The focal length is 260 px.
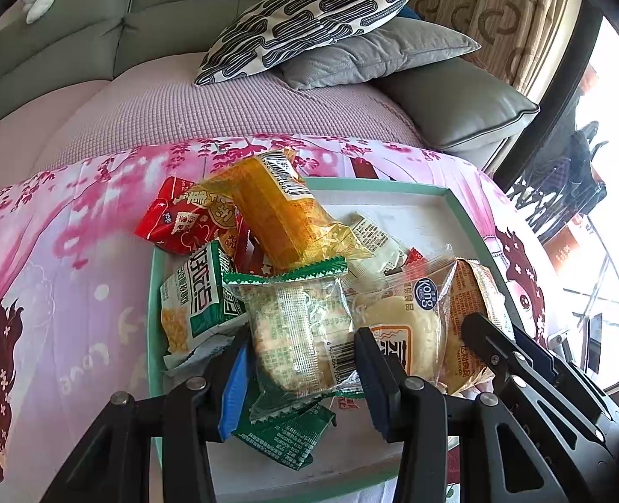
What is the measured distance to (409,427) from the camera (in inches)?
2.37

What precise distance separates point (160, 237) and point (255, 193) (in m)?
0.070

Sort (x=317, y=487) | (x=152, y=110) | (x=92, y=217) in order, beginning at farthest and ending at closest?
1. (x=152, y=110)
2. (x=92, y=217)
3. (x=317, y=487)

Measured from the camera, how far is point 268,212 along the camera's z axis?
0.465 ft

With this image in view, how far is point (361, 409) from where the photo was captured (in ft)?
0.481

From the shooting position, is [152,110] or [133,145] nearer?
[133,145]

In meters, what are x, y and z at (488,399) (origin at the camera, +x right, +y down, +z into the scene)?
(0.059, 0.047, 0.061)

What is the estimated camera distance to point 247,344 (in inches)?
3.99

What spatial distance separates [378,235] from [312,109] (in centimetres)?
25.8

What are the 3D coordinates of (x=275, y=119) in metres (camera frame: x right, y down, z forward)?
(-0.047, -0.187, 0.335)

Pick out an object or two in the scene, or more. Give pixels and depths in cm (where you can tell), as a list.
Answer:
- green-and-white packet (200, 303): 12.7 cm
- orange-wrapped cake (286, 213): 14.0 cm
- clear green-edged cracker pack (299, 332)
- worktop (68, 238)

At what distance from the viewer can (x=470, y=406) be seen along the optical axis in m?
0.064

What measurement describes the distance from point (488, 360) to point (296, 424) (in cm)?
10.5

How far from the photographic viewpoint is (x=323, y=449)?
12.8 centimetres

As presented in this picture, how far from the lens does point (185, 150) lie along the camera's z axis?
0.259 meters

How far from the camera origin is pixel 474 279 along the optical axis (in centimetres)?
13.5

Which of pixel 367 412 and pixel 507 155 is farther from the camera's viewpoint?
pixel 507 155

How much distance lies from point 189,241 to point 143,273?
0.157 ft
